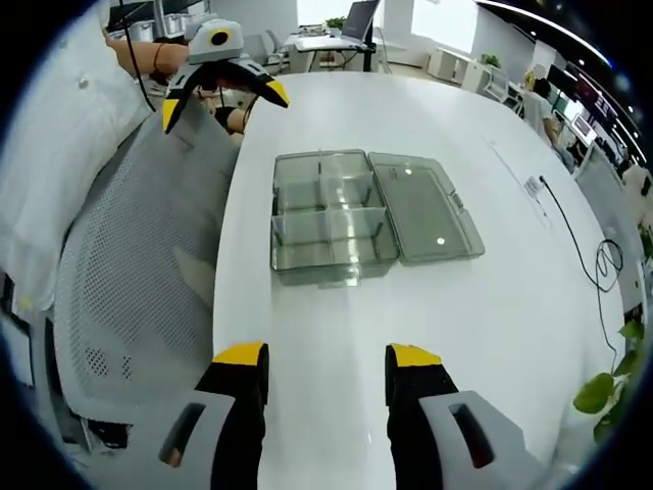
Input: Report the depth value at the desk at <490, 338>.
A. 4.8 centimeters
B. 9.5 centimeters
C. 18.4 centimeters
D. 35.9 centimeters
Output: C. 18.4 centimeters
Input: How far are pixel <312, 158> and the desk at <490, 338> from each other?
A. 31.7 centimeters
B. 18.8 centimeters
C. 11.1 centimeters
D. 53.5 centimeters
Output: A. 31.7 centimeters
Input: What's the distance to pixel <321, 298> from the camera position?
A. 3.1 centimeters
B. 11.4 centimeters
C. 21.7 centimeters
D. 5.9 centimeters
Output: C. 21.7 centimeters
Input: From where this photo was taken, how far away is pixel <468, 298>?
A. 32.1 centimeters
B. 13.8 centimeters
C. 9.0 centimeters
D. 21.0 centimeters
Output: D. 21.0 centimeters
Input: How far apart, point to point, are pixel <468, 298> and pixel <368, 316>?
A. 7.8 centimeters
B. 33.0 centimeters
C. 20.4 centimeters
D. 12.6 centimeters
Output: D. 12.6 centimeters
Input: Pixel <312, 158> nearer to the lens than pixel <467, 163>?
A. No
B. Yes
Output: B. Yes
